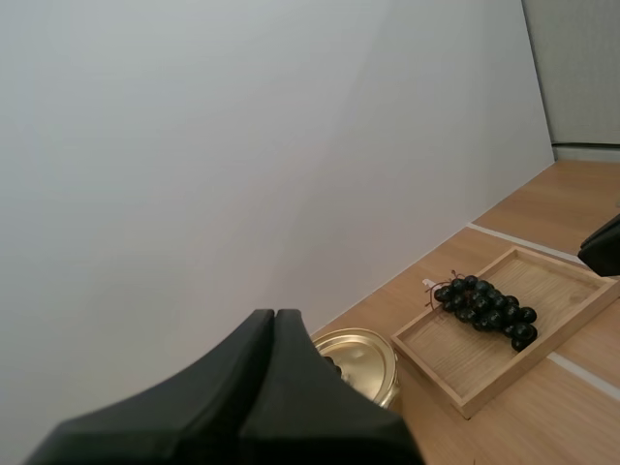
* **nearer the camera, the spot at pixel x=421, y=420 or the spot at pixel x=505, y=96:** The spot at pixel x=421, y=420.
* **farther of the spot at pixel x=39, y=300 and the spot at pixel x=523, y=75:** The spot at pixel x=523, y=75.
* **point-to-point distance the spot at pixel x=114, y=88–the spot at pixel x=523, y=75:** 715 millimeters.
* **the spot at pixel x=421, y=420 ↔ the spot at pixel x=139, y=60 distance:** 580 millimeters.
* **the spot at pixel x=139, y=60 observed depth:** 482 millimeters.
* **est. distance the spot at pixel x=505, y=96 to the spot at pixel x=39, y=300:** 854 millimeters.
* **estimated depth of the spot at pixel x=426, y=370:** 491 millimeters.
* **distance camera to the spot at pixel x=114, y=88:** 480 millimeters.
